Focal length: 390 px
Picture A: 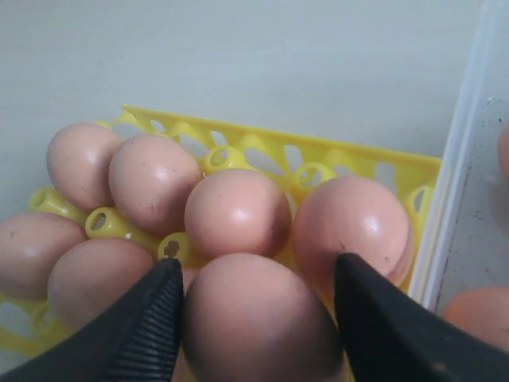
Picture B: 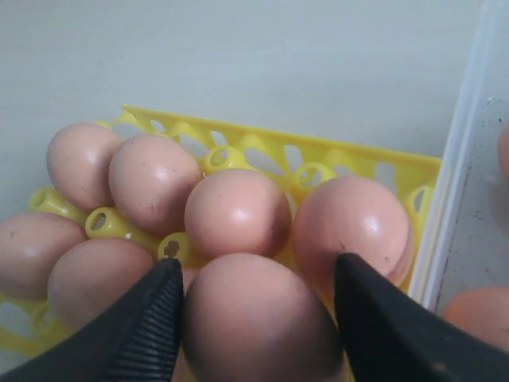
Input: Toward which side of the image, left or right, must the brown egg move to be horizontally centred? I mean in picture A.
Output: Right
